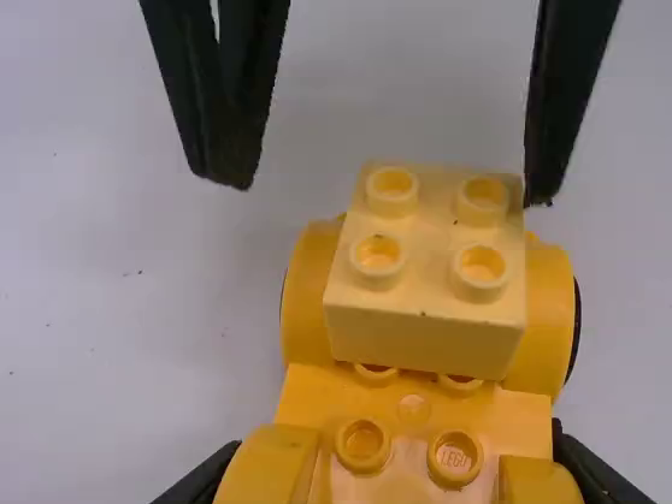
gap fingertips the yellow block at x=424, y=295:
0.04 meters
